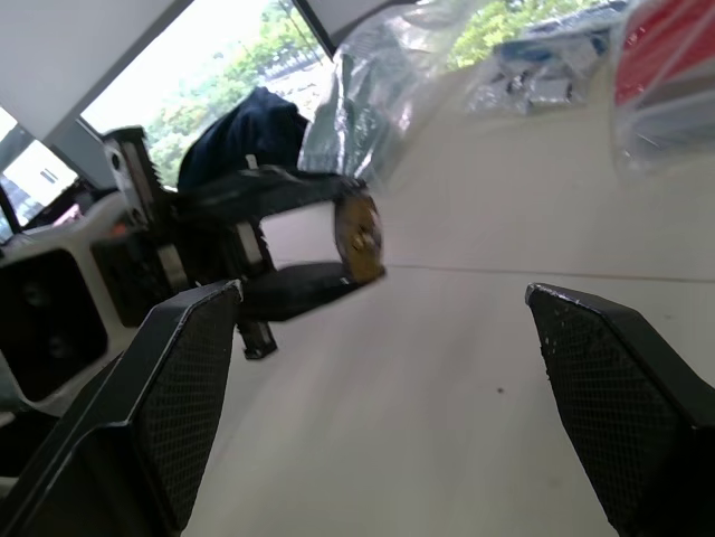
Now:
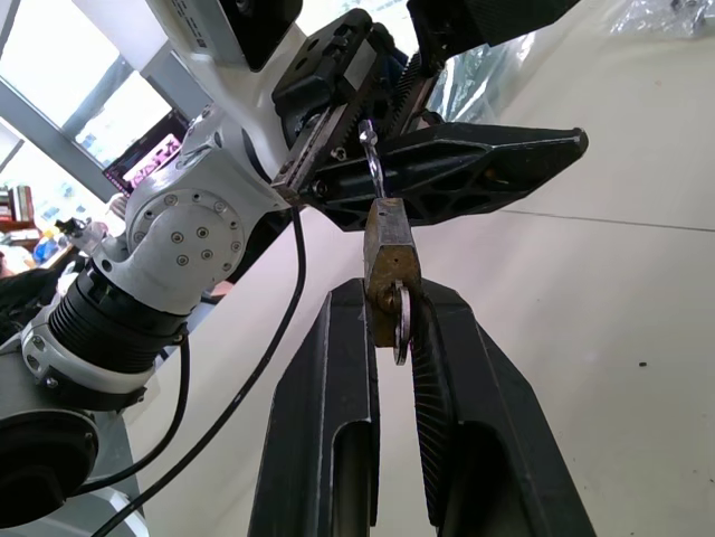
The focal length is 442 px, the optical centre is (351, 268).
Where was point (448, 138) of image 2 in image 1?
moved
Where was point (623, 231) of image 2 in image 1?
[485, 276]
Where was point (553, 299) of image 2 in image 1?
[434, 340]
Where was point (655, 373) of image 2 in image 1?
[509, 395]
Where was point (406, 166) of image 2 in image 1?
moved
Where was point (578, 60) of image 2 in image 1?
[446, 132]
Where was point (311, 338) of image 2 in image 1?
on the gripper
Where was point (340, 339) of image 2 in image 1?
on the gripper
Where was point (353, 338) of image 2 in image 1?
on the gripper
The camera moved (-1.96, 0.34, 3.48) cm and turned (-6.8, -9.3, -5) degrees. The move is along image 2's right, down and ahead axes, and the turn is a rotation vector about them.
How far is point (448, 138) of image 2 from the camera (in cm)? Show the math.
Match in image 1: it moved, so can't triangulate
Estimated depth ~ 11.9 cm
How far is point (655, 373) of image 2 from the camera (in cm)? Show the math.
Match in image 1: (509, 395)
Lens distortion: small
Without the rotation = (509, 395) rotated by (6.8, 9.3, 5) degrees = (579, 364)
Disparity in x = 579 - 655 = -76 px
Pixels from centre = 579 - 351 = 228 px
Depth = (focal length * move right - pixels from centre * move ahead) / disparity = (442 * (-1.96) - 228 * 3.48) / (-76) = (-866.32 - 793.44) / (-76) = -1659.76 / (-76) = 21.8 cm
